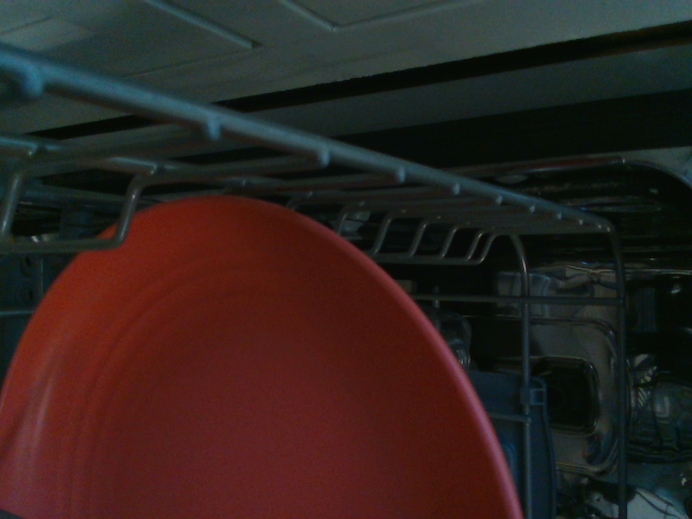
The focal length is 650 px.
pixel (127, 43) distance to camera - 29.7 cm
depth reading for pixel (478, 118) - 35.4 cm
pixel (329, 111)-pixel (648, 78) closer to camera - Pixel (648, 78)
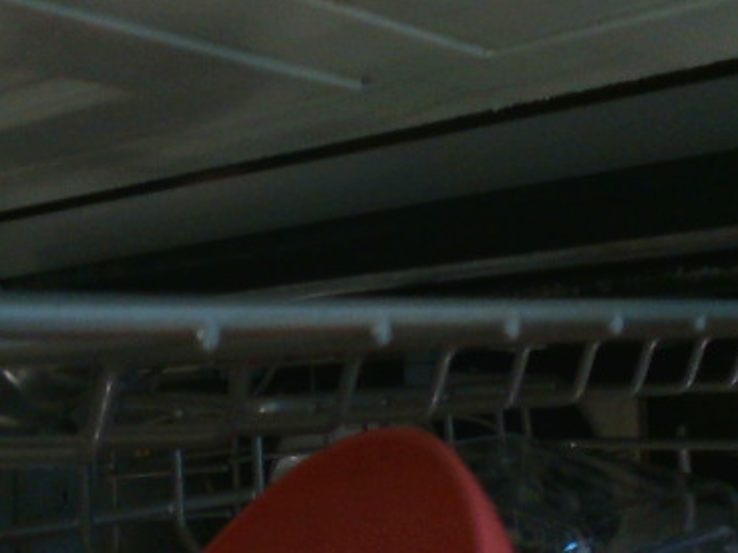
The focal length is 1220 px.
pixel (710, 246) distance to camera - 41.2 cm
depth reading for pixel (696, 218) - 40.4 cm
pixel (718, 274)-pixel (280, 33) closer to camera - Pixel (280, 33)
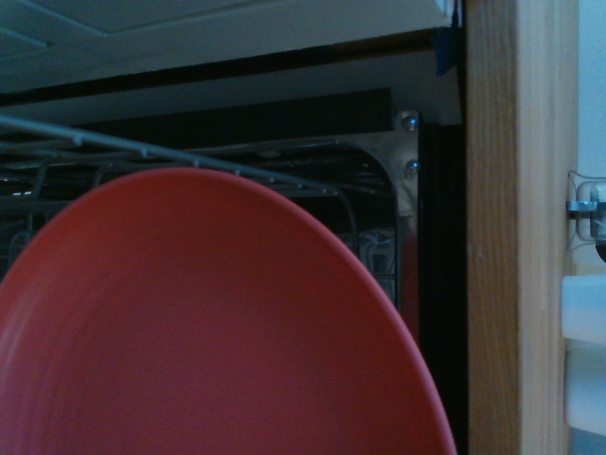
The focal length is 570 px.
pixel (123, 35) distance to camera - 32.7 cm
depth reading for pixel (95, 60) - 37.2 cm
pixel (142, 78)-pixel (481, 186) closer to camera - Pixel (481, 186)
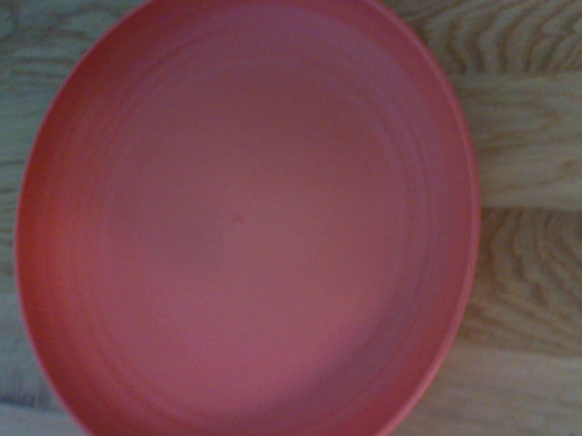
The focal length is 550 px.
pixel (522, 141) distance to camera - 20.8 cm
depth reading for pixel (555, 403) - 19.6 cm
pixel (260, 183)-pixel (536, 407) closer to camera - Pixel (536, 407)
